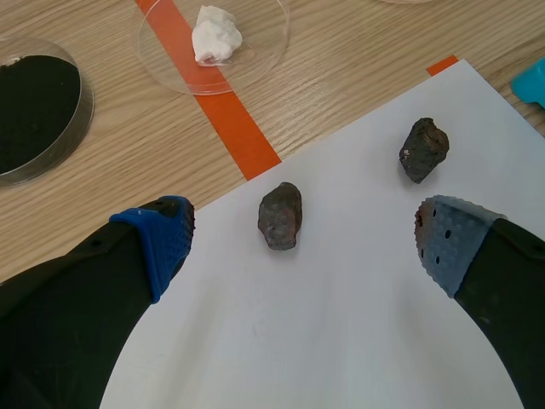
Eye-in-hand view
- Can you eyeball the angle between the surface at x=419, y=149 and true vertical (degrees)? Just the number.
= 31
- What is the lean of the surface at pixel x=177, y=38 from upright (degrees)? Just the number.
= 90
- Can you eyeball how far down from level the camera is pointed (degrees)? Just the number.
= 70
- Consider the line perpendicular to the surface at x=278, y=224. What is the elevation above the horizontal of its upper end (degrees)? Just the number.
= 44
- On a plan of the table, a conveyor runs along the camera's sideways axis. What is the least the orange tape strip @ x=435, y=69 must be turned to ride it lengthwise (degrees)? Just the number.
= 29
